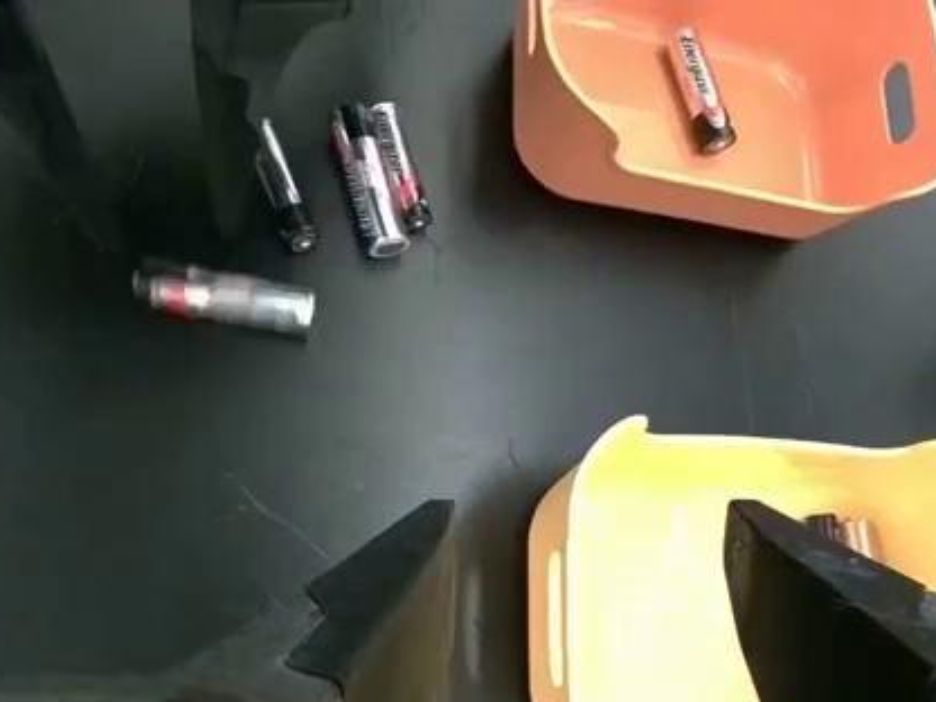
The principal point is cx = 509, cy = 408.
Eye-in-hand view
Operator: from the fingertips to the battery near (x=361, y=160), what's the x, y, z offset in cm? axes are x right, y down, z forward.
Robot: (-5.8, -9.7, 12.1)
